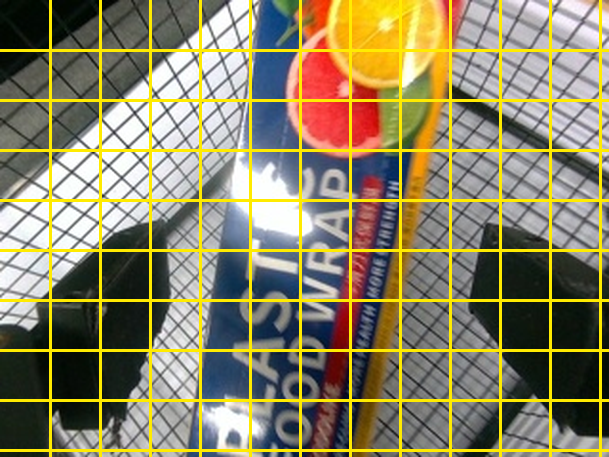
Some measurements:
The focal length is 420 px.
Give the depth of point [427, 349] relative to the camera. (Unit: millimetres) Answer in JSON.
{"answer_mm": 219}
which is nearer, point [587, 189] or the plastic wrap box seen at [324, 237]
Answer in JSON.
{"answer": "plastic wrap box seen at [324, 237]"}
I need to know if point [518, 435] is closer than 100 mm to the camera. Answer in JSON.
{"answer": false}
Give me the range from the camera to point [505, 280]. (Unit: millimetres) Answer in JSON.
{"answer_mm": 87}
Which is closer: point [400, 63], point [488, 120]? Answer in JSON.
{"answer": "point [400, 63]"}
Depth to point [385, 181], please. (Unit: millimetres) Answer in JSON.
{"answer_mm": 108}
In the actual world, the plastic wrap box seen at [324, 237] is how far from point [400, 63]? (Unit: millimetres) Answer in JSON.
{"answer_mm": 48}
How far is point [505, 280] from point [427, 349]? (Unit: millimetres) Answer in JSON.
{"answer_mm": 143}
